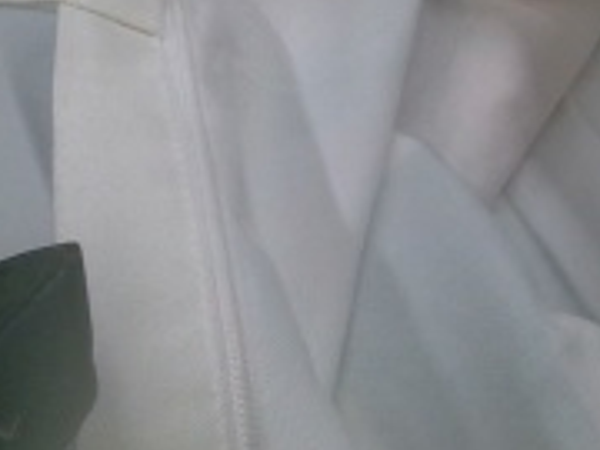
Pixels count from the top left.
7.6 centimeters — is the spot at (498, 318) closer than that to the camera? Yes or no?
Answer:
No.
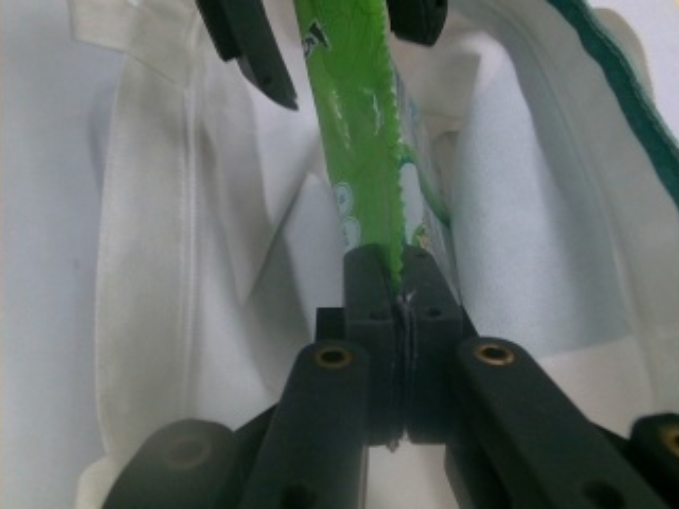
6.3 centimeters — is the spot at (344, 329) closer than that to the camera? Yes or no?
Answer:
No.
